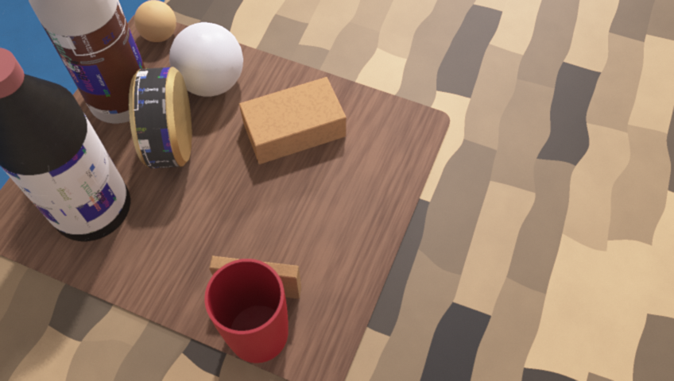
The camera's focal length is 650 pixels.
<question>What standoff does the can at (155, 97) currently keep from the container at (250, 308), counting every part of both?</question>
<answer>~12.6 cm</answer>
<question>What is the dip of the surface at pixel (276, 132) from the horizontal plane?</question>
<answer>~0 degrees</answer>
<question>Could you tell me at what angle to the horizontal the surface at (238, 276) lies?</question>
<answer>~89 degrees</answer>
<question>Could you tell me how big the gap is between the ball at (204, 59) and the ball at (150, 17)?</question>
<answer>~3.1 cm</answer>
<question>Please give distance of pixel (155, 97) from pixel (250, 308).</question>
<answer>~18.5 cm</answer>
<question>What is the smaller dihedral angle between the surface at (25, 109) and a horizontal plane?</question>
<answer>~61 degrees</answer>
